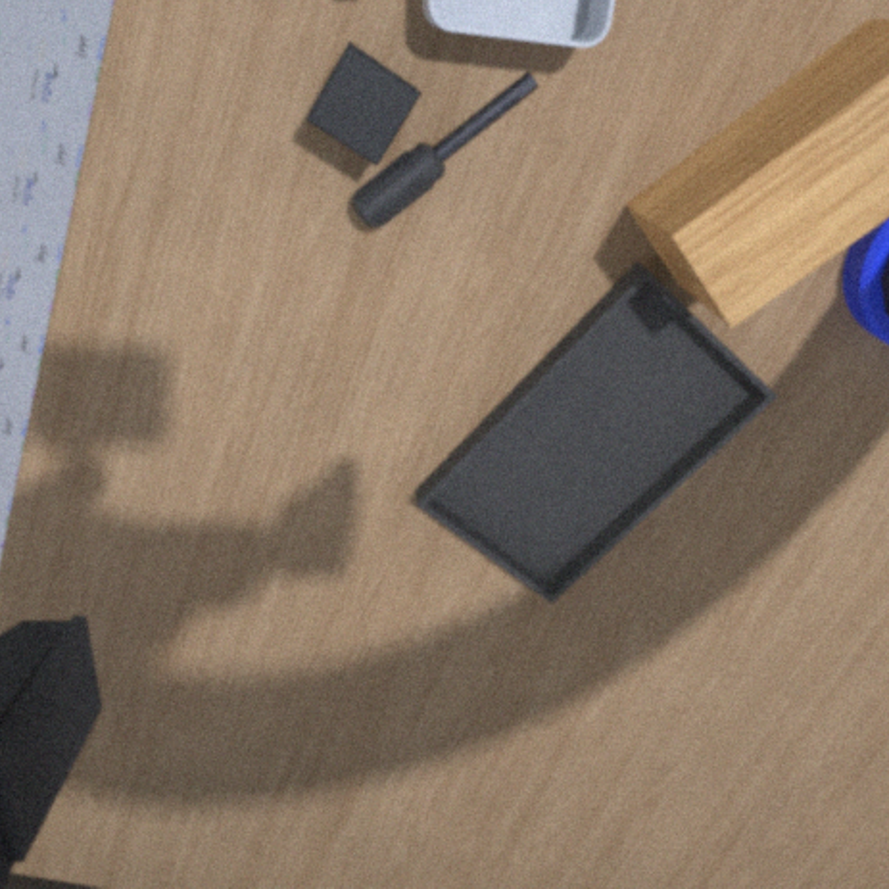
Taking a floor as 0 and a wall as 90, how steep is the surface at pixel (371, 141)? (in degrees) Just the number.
0
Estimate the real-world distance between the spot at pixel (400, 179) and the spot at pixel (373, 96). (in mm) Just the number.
42
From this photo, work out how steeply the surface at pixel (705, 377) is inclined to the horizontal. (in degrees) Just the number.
0
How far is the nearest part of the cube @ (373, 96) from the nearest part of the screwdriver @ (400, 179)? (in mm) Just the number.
6
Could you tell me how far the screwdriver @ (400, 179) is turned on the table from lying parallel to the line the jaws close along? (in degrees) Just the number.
37
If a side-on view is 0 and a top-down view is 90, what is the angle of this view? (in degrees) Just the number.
63
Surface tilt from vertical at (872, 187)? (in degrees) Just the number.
90
